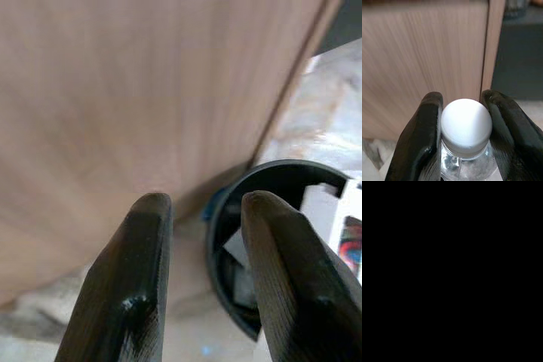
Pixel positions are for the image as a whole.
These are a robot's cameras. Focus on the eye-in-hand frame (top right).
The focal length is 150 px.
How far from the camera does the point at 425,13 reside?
18.3 cm

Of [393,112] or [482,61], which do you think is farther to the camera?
[393,112]

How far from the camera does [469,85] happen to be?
0.309 m

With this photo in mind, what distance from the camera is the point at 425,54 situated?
24.1cm

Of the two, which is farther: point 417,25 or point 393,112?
point 393,112

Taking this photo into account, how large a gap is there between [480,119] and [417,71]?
22.1cm

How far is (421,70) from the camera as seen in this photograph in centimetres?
27.6

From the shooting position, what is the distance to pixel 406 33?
0.681 feet

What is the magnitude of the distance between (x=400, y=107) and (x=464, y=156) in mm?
382

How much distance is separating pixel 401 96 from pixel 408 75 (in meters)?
0.098

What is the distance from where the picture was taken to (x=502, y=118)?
68 millimetres

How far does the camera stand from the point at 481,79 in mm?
290

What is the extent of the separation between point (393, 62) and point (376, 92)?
138 mm

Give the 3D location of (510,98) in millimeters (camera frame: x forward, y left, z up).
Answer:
(79, -29, -4)

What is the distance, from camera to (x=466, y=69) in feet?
0.879

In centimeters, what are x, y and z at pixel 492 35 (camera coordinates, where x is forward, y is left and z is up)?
(20.5, -5.4, 7.3)

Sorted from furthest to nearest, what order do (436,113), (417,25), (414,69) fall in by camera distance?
(414,69) > (417,25) > (436,113)
